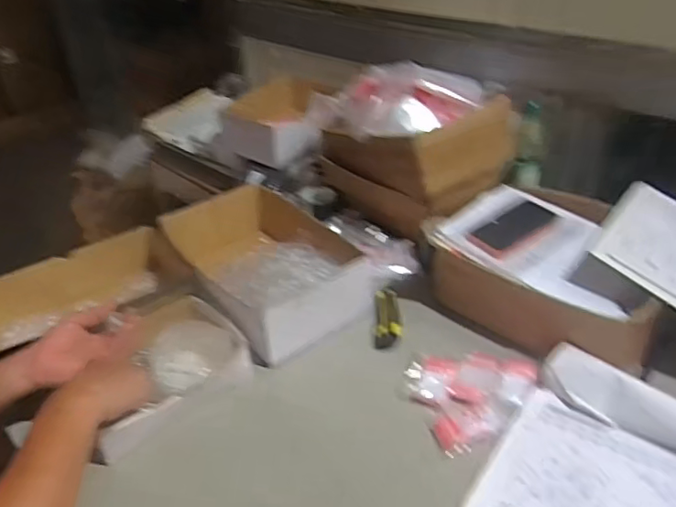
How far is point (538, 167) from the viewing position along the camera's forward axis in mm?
1129

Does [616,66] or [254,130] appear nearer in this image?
[616,66]

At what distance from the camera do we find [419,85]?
1086mm

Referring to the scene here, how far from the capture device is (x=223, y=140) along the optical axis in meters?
1.430

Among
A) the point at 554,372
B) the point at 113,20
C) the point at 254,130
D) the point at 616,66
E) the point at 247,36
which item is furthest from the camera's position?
the point at 113,20

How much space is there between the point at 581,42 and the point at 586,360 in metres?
0.580

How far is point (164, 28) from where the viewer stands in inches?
96.13

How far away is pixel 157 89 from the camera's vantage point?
2627 millimetres

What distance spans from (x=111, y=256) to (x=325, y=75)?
719mm

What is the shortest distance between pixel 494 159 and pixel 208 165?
803mm

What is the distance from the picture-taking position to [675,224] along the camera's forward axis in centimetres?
86.2

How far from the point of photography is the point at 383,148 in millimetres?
1036

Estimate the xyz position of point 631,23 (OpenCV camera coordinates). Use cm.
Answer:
(47.9, -37.6, 95.3)

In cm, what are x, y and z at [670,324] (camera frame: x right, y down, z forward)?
(48.4, 10.3, 85.1)

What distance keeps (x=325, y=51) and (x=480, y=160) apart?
59.1 cm

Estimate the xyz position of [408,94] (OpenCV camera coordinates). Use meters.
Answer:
(0.130, -0.292, 1.072)

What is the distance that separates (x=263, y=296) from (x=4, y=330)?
1.407 feet

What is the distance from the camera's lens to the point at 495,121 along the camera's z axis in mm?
1007

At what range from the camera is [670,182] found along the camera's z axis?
1323mm

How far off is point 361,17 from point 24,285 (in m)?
0.911

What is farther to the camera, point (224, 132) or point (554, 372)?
point (224, 132)

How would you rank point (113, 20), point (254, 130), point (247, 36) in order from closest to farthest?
point (254, 130) → point (247, 36) → point (113, 20)

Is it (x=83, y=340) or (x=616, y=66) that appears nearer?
(x=83, y=340)
